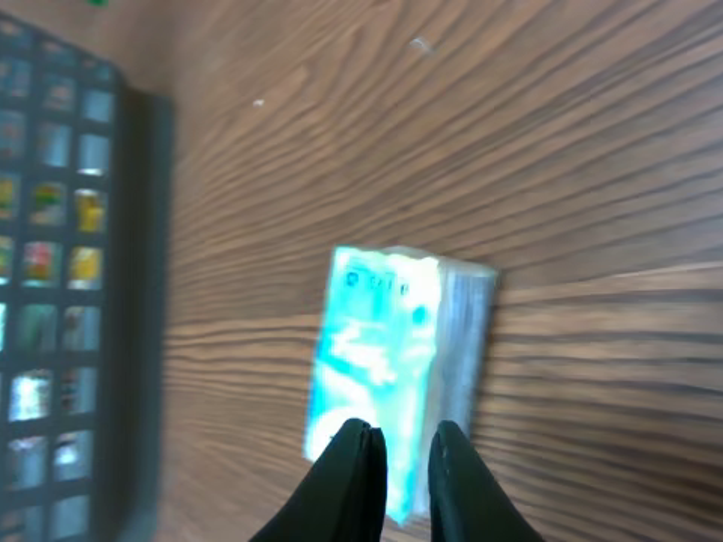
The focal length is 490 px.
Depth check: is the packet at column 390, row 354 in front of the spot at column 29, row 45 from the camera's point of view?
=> yes
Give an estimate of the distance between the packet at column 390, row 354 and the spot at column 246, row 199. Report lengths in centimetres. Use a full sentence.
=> Measured point to point, the packet at column 390, row 354 and the spot at column 246, row 199 are 16.6 centimetres apart.
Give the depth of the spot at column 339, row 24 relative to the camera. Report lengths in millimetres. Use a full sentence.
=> Relative to the camera, the spot at column 339, row 24 sits at a depth of 226 millimetres.
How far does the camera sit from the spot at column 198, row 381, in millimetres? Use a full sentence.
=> The distance from the camera to the spot at column 198, row 381 is 301 millimetres.
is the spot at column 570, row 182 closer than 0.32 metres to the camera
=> yes
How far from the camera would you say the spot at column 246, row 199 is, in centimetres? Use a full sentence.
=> The depth of the spot at column 246, row 199 is 27.6 centimetres.
